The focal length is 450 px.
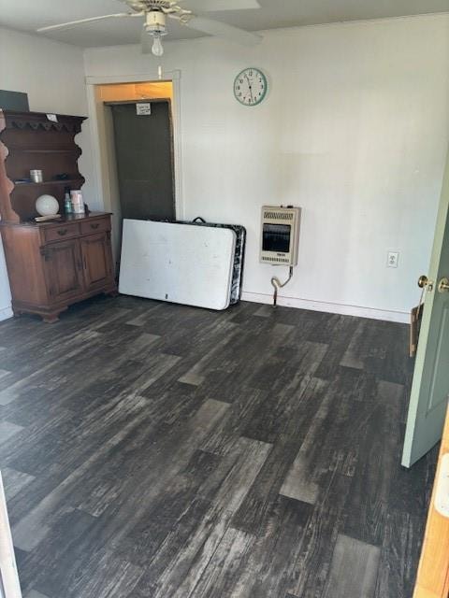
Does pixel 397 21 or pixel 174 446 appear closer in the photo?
pixel 174 446

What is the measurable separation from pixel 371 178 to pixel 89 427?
2.86 metres

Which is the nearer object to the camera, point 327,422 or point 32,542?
point 32,542

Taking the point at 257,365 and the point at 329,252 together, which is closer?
the point at 257,365

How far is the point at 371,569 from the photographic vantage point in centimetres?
163

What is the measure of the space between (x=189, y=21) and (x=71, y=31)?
204 centimetres

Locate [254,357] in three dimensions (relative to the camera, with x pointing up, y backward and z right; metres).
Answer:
(-0.43, -3.28, 0.22)

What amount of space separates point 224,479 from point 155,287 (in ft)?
8.66

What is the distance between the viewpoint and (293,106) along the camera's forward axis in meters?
3.79

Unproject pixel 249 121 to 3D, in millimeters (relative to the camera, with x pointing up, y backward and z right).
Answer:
(1589, -3975, 221)

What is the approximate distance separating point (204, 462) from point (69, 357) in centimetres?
155

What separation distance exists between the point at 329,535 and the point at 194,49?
3.92 m

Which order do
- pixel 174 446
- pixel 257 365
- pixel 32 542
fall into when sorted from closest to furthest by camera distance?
1. pixel 32 542
2. pixel 174 446
3. pixel 257 365

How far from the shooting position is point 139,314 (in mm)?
4117

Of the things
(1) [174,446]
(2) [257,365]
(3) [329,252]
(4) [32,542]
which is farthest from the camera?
(3) [329,252]

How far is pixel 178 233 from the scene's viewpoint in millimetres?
4320

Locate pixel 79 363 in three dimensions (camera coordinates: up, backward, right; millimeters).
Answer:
(-463, -3178, -1037)

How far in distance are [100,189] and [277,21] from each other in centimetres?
240

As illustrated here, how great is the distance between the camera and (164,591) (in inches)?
61.2

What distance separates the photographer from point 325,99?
3.67m

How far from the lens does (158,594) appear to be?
154cm

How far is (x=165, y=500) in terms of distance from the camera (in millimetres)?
1964

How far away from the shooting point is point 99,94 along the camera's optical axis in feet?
15.1
